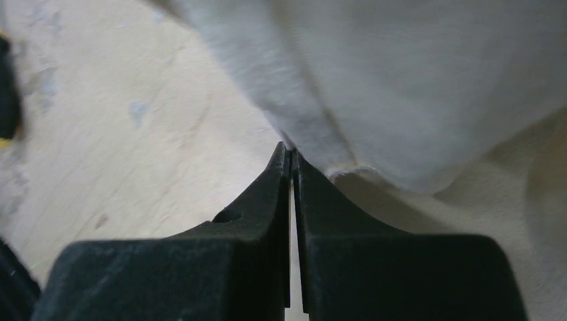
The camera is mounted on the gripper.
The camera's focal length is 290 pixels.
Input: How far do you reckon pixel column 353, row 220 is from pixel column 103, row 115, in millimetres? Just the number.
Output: 208
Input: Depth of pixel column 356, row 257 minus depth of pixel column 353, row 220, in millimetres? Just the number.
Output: -33
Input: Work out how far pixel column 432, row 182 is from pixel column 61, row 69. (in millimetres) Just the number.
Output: 269
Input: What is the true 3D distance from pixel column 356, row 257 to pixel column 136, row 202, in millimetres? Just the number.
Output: 197
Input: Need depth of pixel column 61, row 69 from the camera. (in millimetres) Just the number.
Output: 221
